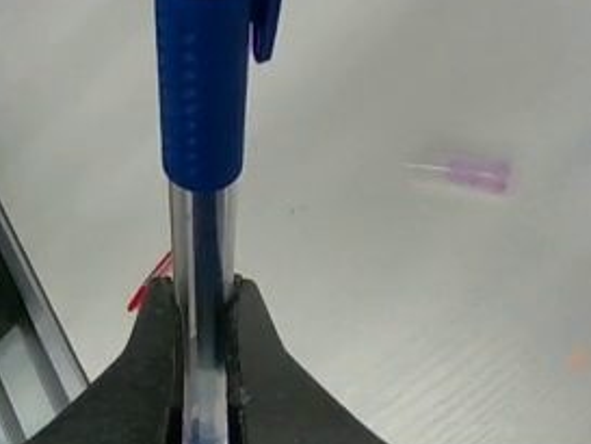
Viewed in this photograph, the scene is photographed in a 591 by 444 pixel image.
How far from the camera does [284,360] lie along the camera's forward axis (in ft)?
0.355

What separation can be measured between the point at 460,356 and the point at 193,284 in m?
0.209

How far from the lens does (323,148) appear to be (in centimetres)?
36.7

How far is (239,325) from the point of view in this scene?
0.399 ft

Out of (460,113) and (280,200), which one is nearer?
(460,113)

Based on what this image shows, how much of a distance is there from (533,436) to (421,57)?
157 mm

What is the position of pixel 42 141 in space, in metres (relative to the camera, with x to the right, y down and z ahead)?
(-0.139, -0.044, 0.451)

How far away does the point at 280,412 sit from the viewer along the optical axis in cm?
9.2

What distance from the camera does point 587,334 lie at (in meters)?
0.295

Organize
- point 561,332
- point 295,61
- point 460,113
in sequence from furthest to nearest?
1. point 295,61
2. point 460,113
3. point 561,332

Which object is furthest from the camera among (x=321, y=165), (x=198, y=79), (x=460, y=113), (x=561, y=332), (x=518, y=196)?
(x=321, y=165)

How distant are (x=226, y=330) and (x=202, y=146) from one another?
34 mm

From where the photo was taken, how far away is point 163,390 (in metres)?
0.097

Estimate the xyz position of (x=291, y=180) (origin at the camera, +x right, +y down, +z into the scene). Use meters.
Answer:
(-0.002, -0.018, 0.369)

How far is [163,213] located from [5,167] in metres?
0.119

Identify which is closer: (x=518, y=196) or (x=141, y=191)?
(x=518, y=196)

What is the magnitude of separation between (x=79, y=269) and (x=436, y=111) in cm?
18.7

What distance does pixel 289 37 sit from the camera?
0.395m

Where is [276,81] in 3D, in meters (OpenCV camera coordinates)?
(-0.010, -0.065, 0.390)

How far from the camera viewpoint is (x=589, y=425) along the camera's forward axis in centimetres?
28.7

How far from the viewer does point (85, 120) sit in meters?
0.440

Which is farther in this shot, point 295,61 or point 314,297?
point 295,61

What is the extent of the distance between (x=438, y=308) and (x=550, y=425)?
0.056 metres
